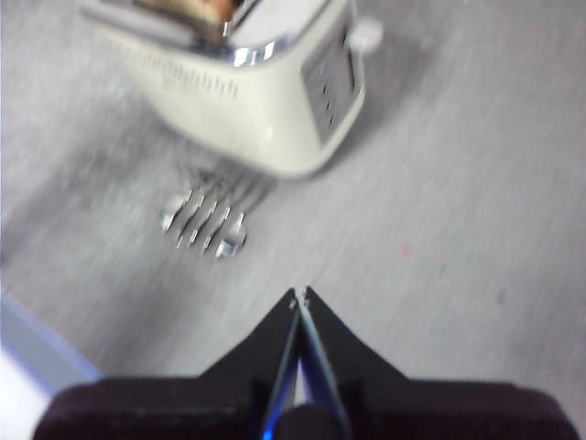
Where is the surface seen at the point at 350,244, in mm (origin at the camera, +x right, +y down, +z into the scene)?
(50, 26, 412)

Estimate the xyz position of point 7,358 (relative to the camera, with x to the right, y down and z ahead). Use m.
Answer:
(-0.312, 0.150, 0.439)

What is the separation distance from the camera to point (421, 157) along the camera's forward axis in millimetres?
437

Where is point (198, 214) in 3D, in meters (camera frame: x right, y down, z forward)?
(-0.115, -0.005, 0.463)

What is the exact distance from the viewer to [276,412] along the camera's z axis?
8.2 cm

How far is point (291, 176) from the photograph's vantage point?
43.7 centimetres

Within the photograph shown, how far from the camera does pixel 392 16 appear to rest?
53.1 cm

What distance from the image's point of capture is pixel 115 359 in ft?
1.352

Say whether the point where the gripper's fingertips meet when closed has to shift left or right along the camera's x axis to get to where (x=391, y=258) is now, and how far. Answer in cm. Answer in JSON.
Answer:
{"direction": "right", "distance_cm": 8.7}

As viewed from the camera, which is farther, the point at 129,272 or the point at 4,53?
the point at 4,53

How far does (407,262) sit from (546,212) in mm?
135

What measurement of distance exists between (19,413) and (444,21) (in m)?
0.640

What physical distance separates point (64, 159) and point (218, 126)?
26.3 centimetres

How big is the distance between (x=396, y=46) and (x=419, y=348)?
0.358 m

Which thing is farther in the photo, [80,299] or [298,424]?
[80,299]

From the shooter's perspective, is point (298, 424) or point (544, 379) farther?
point (544, 379)

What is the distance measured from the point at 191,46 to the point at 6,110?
45.9 centimetres

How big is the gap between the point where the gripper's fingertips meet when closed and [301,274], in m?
0.287

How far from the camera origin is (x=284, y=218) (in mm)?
439

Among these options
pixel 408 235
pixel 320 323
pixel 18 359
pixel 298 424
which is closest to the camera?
pixel 298 424

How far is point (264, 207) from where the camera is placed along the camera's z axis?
1.477ft

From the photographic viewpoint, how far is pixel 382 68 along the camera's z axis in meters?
0.499

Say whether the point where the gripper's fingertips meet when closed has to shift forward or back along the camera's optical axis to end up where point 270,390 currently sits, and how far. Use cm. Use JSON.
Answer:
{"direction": "back", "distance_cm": 4.8}

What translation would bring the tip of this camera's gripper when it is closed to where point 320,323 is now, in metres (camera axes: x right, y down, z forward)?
(0.004, -0.003, -0.019)

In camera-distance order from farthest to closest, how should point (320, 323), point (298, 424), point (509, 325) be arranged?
point (509, 325), point (320, 323), point (298, 424)

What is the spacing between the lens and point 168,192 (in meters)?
0.486

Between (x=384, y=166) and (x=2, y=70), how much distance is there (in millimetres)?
629
